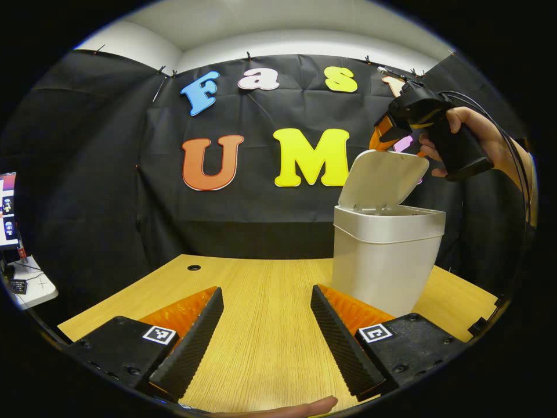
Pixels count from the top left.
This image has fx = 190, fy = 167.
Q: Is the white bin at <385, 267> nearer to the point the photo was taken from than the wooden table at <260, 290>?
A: Yes.
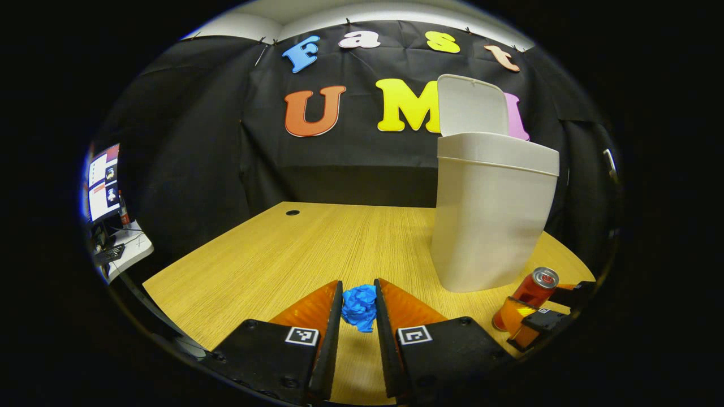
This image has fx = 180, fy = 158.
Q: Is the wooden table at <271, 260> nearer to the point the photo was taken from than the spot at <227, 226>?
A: Yes.
